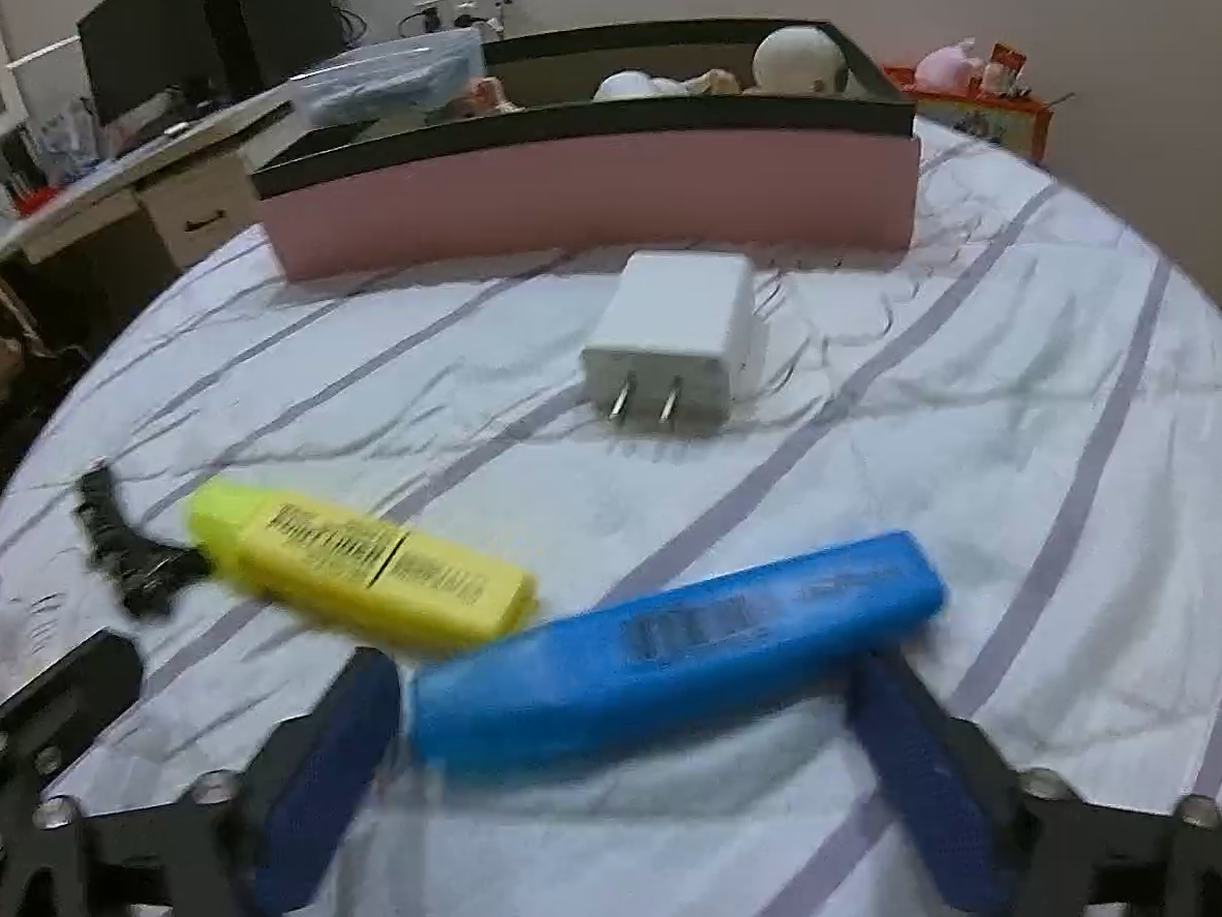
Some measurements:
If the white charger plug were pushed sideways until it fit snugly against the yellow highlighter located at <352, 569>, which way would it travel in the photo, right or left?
left
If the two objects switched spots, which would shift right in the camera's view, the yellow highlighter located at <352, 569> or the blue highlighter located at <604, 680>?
the yellow highlighter
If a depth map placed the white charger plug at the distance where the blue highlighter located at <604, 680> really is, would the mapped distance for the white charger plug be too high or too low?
too low
